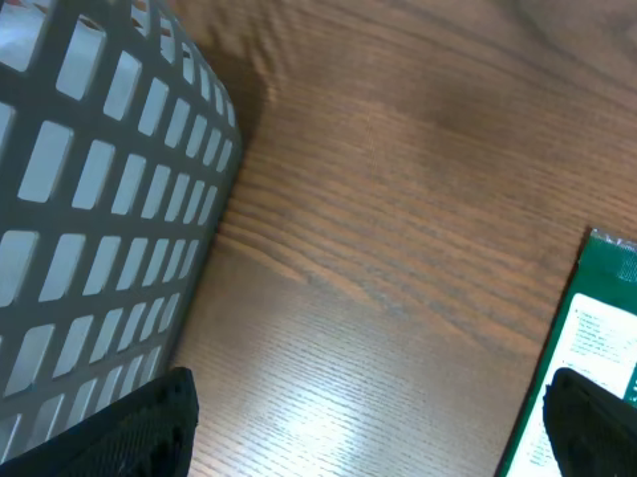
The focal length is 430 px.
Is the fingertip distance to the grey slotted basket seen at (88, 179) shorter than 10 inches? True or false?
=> True.
